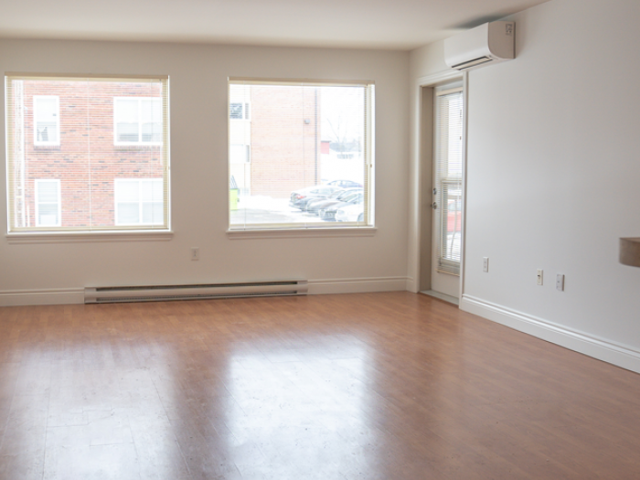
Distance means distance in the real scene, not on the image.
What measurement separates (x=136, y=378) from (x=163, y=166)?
3.07 meters

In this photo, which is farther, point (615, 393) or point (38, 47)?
point (38, 47)

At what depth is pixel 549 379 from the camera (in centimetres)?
414

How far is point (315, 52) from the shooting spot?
699cm

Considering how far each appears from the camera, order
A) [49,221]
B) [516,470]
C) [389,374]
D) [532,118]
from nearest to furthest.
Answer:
[516,470] → [389,374] → [532,118] → [49,221]

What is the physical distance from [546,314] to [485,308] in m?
0.82

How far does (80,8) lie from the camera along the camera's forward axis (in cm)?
511

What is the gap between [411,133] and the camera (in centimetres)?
725

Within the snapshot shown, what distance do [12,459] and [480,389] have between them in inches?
94.2

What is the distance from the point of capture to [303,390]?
382 cm

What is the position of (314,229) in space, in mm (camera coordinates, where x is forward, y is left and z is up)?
(7105, 55, 99)

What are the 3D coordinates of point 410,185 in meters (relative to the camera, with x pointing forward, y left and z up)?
(7.34, -0.90, 0.55)

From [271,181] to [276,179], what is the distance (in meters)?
0.06

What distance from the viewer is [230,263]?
685 centimetres

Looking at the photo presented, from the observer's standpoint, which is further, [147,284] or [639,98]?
[147,284]

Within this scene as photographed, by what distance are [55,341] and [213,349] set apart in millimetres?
1166

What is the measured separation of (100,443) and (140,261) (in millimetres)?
3745

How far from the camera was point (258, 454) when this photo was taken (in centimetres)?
290

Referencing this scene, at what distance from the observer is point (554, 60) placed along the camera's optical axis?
5.09 metres

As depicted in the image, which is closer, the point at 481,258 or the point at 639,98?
the point at 639,98

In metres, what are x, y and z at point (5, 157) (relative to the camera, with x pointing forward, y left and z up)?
(6.18, 2.80, 0.74)

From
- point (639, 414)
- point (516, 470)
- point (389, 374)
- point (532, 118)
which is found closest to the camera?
point (516, 470)

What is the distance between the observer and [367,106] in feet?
23.8
